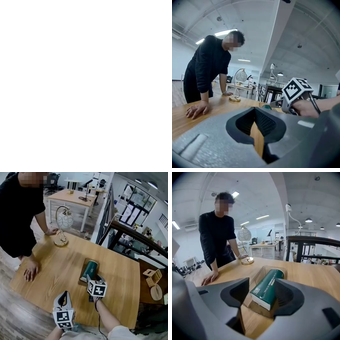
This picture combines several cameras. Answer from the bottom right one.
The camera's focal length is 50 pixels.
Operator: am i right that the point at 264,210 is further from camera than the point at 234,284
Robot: yes
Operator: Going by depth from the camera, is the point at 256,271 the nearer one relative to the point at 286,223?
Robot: yes
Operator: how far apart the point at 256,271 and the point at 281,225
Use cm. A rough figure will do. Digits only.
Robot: 512
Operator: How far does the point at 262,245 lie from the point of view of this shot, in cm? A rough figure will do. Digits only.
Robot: 175
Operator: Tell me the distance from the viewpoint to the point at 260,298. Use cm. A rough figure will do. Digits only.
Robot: 12
